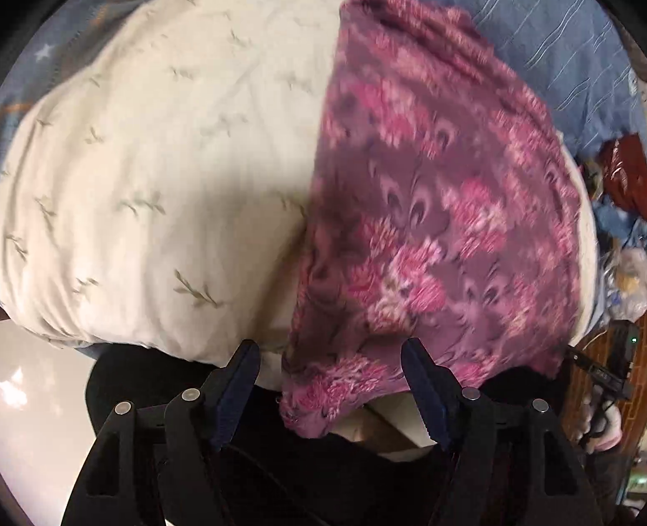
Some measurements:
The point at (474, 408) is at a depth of 6.0 centimeters.
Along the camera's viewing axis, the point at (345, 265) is 11.4 centimeters out.
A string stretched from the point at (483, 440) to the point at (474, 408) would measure 1.5 centimeters.
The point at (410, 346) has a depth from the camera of 9.8 centimeters.
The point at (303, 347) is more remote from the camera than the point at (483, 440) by 7.5 centimeters.
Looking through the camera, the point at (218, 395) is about 7.1 centimeters away.
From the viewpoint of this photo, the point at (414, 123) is 11.3 centimeters away.
